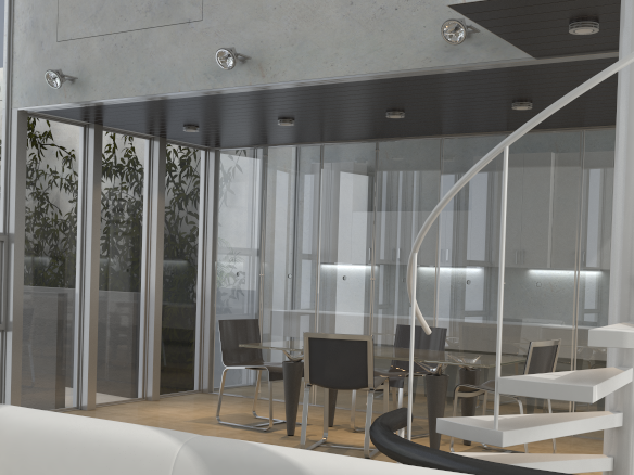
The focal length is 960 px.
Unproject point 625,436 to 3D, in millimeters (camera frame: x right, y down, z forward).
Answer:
(1346, 869, 4184)

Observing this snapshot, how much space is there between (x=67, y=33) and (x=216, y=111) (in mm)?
1365

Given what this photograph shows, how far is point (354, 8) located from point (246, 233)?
4183 millimetres

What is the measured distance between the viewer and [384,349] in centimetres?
805

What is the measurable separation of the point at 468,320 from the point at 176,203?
336 centimetres

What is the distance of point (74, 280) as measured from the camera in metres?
8.97

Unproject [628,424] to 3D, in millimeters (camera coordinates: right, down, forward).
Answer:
(1355, 817, 4184)

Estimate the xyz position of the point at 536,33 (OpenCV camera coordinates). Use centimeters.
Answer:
(118, -110, 528)

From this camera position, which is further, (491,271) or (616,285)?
(491,271)

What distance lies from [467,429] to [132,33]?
16.3 ft

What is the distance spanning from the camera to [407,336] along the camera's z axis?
8643 millimetres

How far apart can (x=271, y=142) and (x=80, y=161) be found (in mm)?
2002

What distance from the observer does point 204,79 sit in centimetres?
720

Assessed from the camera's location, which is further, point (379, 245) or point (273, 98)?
point (379, 245)

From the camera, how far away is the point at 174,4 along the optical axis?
739cm

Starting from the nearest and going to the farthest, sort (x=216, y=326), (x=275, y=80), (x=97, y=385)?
(x=275, y=80) < (x=97, y=385) < (x=216, y=326)

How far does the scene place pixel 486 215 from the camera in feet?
29.2

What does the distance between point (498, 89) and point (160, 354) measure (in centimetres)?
471

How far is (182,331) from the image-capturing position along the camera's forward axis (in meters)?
10.3

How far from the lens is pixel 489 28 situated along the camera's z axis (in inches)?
205

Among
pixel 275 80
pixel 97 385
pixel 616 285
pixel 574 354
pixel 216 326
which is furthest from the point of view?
pixel 216 326

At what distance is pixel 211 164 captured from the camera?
10617 millimetres

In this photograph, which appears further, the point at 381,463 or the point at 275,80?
the point at 275,80
